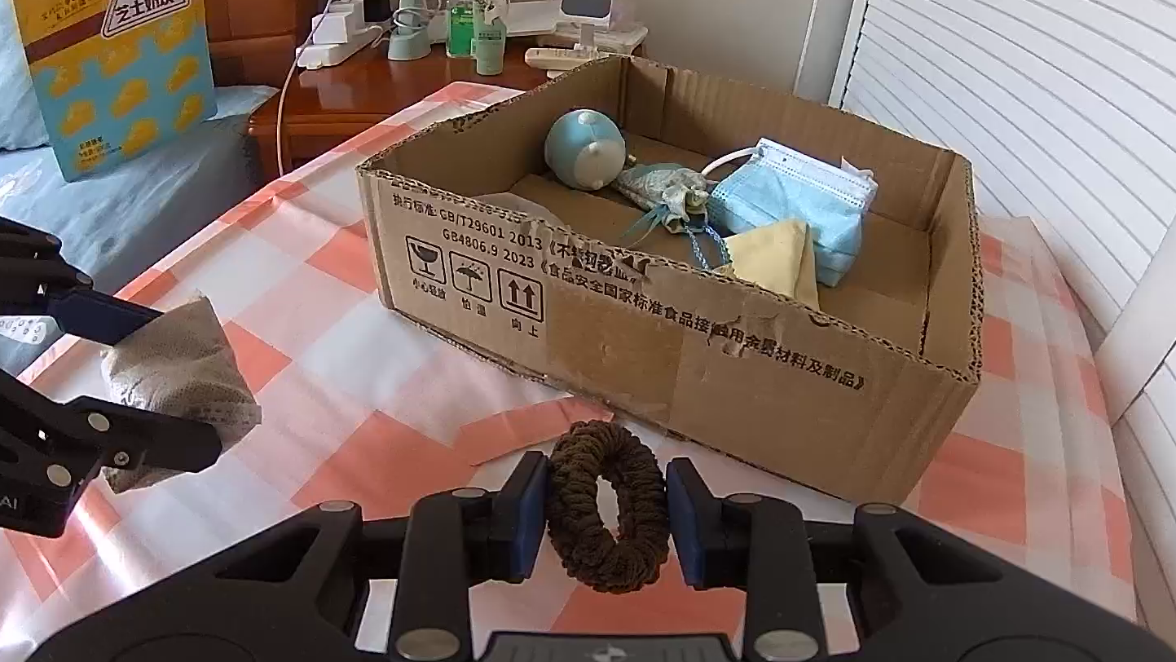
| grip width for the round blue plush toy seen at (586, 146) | 4.8 centimetres |
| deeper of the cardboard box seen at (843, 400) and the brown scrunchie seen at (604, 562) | The cardboard box |
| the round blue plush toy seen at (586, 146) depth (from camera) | 33.0 centimetres |
